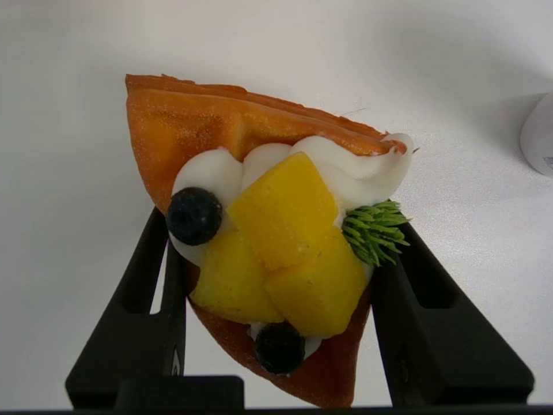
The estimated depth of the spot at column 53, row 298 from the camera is 7.2 inches.
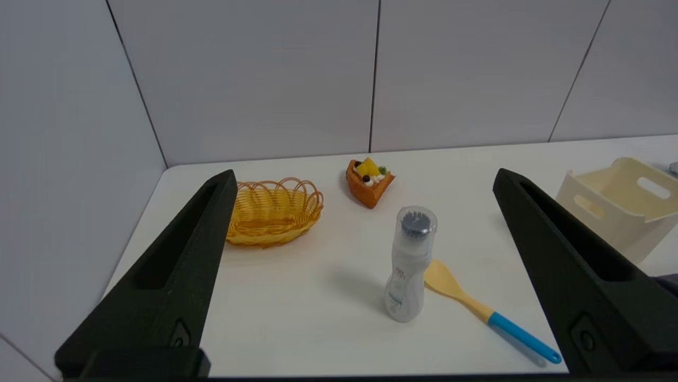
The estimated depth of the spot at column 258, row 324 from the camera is 15.8 inches.
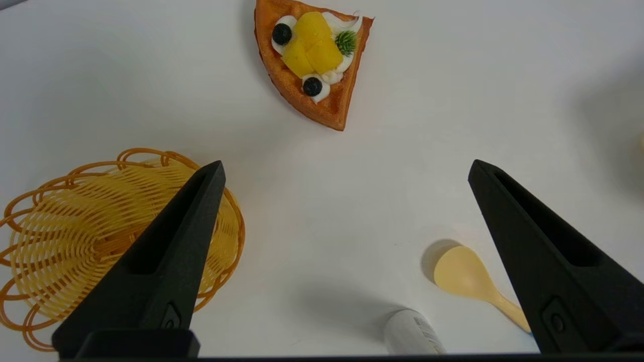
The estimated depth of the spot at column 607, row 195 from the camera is 10.8 inches.
